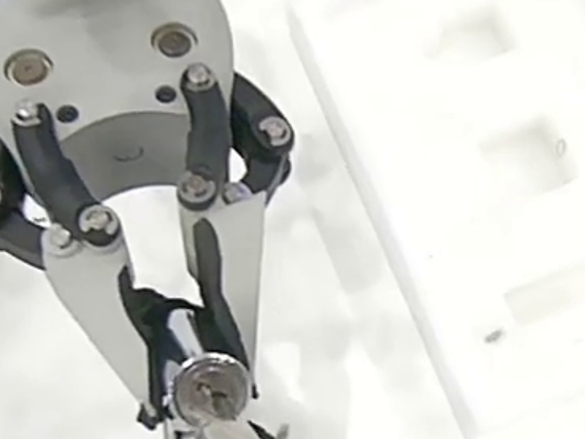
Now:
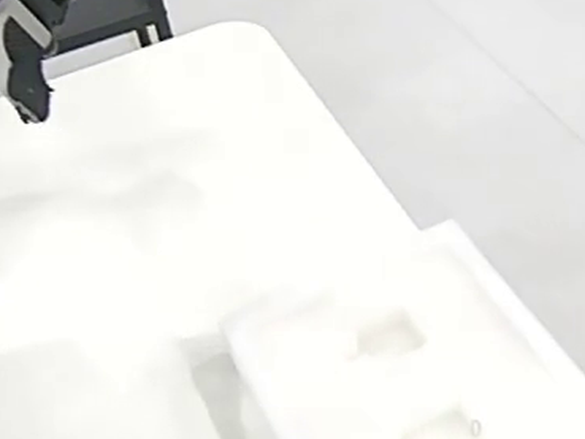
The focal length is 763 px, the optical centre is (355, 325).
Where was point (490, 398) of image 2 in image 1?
[578, 116]
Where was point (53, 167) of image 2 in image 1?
out of view
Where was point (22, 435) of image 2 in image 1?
hidden
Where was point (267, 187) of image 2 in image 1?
out of view
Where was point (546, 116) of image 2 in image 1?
out of view
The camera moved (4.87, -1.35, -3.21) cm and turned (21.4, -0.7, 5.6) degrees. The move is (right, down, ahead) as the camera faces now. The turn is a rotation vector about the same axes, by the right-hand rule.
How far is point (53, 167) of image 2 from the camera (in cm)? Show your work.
Match in image 1: out of view, so can't triangulate
Depth: about 70.8 cm
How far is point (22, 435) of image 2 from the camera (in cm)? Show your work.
Match in image 1: hidden, so can't triangulate
Depth: about 55.6 cm
